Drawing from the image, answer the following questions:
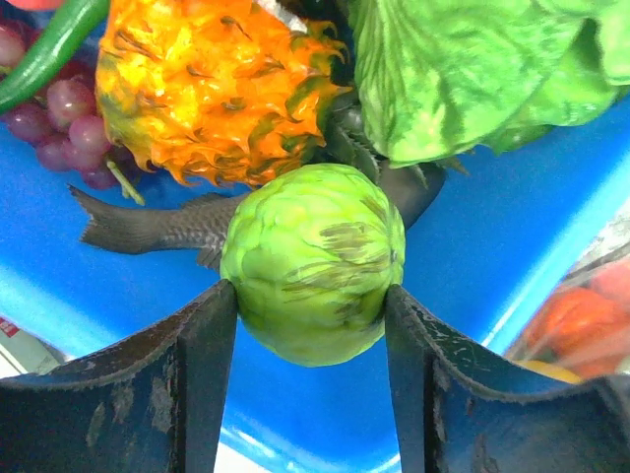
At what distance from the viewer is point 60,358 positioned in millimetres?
269

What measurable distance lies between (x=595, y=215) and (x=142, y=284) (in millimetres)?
197

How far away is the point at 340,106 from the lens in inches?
8.03

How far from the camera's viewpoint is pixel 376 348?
3.42 inches

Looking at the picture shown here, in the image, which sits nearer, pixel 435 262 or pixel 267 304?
pixel 267 304

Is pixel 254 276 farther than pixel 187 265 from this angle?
No

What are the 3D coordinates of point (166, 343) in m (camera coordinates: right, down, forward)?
(-0.029, 0.021, 0.083)

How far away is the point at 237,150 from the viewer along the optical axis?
0.179m

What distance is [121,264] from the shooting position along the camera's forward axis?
192mm

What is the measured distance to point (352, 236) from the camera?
0.129 meters

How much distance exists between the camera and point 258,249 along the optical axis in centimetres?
13.1

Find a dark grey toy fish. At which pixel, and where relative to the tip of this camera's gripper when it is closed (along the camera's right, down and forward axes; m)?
(159, 225), offset (-0.078, -0.024, 0.071)

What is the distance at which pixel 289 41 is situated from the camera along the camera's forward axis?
6.61 inches

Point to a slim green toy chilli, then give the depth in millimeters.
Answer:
[41, 53], 196 millimeters

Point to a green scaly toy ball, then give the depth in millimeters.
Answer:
(312,261), 126 millimeters

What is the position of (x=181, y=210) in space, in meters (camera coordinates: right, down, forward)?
(-0.071, -0.014, 0.230)

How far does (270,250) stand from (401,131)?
7.4 cm

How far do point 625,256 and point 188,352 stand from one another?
1.176ft

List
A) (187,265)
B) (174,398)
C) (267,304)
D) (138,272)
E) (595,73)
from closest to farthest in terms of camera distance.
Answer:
(174,398) → (267,304) → (595,73) → (138,272) → (187,265)

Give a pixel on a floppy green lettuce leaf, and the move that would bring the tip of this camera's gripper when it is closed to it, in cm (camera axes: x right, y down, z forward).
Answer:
(465, 69), offset (5.2, -7.6, -0.6)

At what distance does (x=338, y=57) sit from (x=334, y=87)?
17mm

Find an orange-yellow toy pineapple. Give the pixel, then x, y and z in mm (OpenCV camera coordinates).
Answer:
[209, 89], at (-40, -55, 161)
